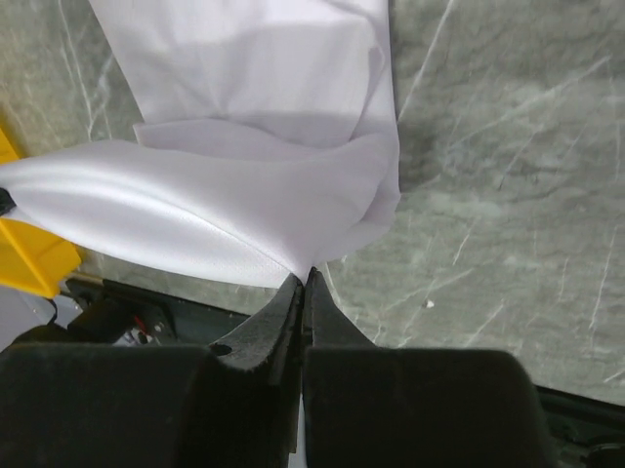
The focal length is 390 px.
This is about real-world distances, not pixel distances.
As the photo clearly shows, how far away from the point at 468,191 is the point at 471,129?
1.70 inches

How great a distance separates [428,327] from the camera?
34.3 cm

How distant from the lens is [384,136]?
24.9 cm

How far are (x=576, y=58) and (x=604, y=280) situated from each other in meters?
0.15

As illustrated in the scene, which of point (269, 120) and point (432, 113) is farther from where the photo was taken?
point (269, 120)

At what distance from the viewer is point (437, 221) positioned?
0.28 m

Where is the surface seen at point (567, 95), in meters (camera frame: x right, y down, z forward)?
(0.134, -0.074, 0.206)

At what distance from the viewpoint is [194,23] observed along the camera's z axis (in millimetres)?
269

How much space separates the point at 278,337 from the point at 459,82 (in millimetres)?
200

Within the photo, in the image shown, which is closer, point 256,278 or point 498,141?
point 256,278

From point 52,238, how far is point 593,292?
1.905 ft

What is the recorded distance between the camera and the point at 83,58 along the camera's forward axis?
0.33 m

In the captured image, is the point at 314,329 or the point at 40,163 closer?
the point at 314,329

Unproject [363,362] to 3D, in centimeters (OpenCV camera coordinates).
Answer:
(0.4, 1.1, 3.3)

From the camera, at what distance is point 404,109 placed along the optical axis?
0.803 ft

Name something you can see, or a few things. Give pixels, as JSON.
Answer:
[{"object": "cloth", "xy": [244, 210]}]

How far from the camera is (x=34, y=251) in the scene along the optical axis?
0.47 m

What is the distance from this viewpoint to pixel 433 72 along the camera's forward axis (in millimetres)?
226
